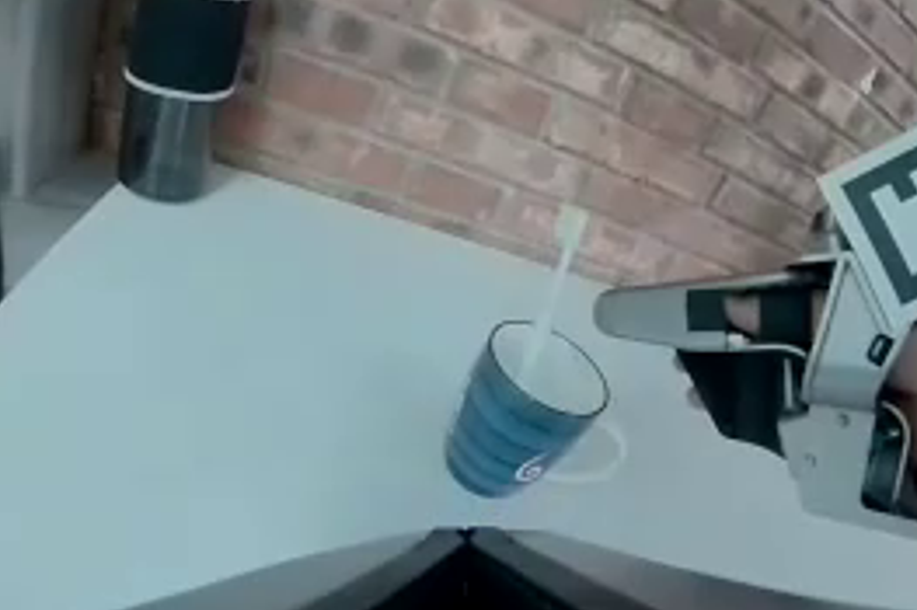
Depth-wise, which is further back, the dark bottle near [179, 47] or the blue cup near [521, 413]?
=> dark bottle
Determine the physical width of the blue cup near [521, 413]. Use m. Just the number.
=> 0.063
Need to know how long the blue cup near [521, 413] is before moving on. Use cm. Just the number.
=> 11.1
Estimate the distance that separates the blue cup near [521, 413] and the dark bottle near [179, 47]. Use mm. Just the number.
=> 357
